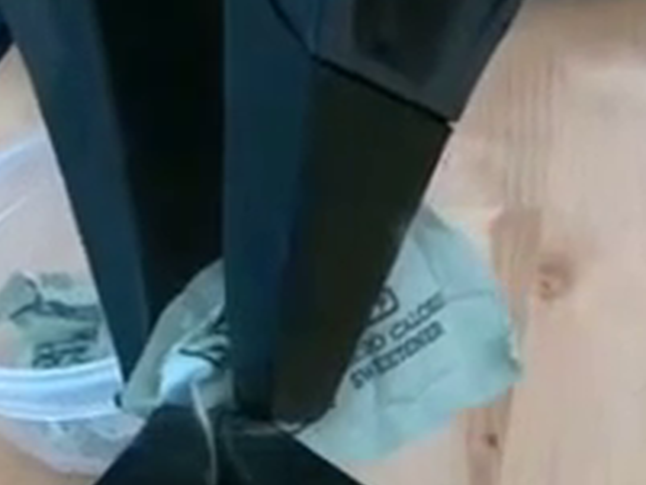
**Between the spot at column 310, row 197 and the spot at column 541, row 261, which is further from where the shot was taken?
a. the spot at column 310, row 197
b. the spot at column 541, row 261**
b.

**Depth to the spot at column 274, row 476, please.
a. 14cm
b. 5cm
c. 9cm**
c.

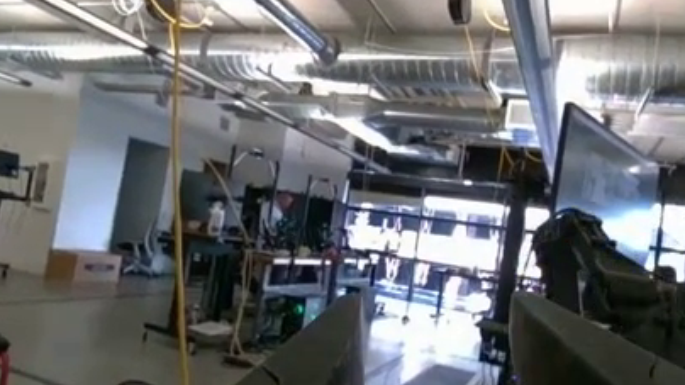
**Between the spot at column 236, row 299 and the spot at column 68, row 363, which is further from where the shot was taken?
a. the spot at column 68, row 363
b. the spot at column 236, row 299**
b.

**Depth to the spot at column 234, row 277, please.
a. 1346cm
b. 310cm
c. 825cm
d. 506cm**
d.

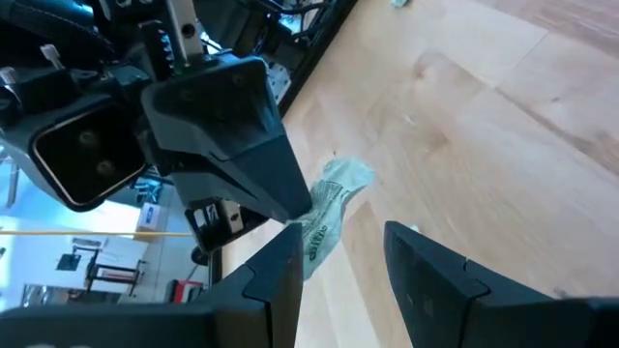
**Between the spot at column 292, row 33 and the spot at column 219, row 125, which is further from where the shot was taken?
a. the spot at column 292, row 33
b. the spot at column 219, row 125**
a.

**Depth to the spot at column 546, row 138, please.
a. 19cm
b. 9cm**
a.

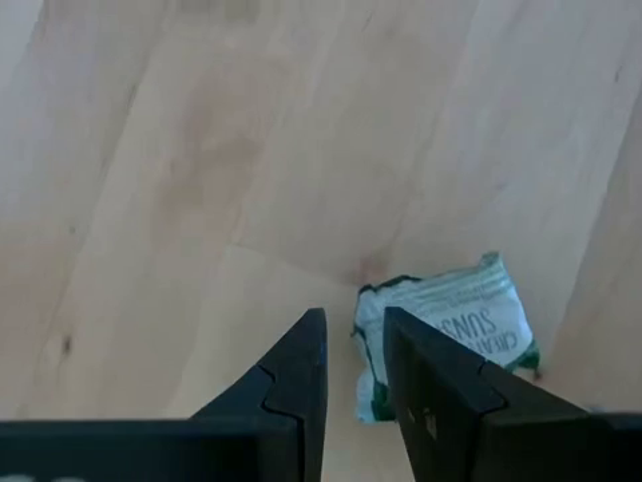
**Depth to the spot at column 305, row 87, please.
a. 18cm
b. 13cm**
b.

